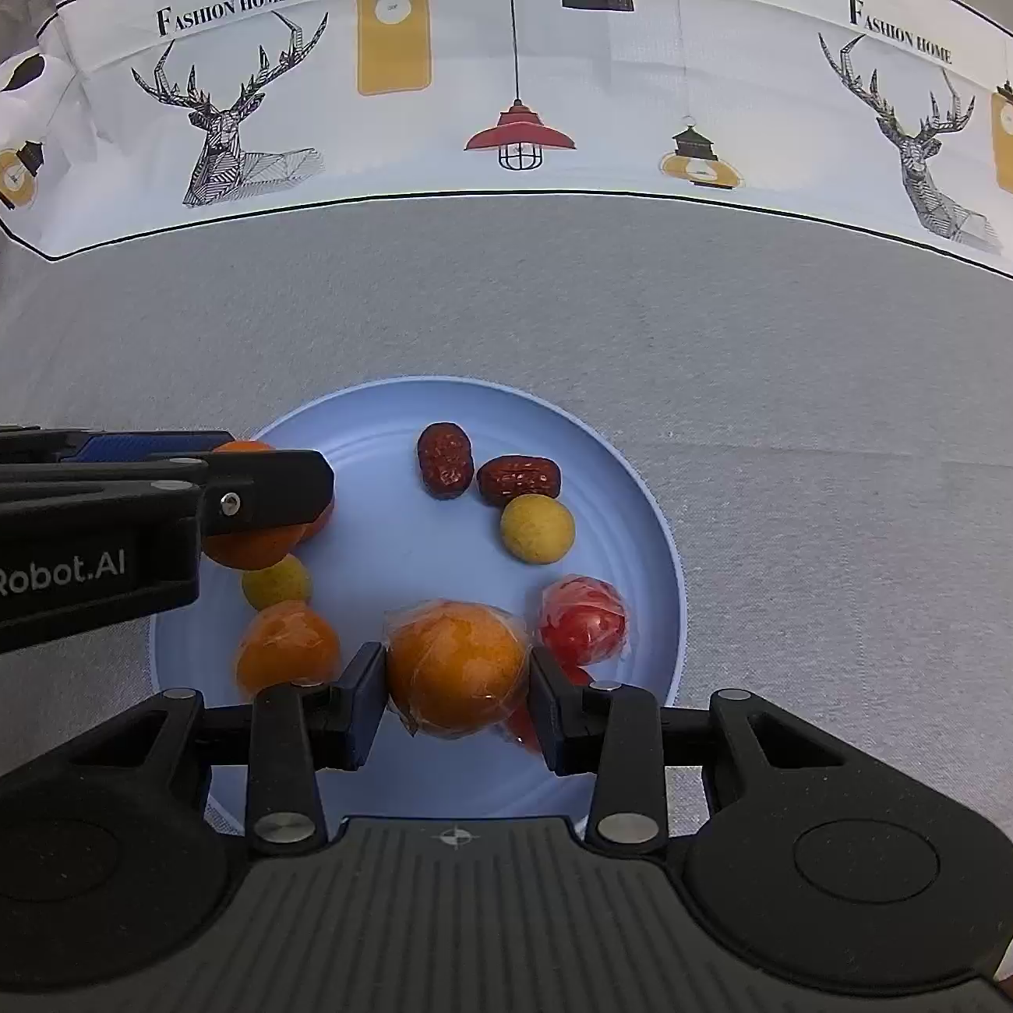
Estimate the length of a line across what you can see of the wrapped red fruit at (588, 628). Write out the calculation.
Physical size ≈ 3.2 cm
Endpoints: (552, 585), (612, 657)
Apparent size = √((612 - 552)² + (657 - 585)²) = 94 px
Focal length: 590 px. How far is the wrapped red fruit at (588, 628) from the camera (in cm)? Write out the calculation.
Distance from the camera = focal length · physical size / apparent size = 590 · 3.2 / 94 = 20.1 cm
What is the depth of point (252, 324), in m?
0.316
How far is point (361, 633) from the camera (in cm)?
22.0
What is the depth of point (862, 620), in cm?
20.2
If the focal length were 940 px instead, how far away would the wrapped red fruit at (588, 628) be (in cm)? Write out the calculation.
Distance from the camera = focal length · physical size / apparent size = 940 · 3.2 / 94 = 32.0 cm
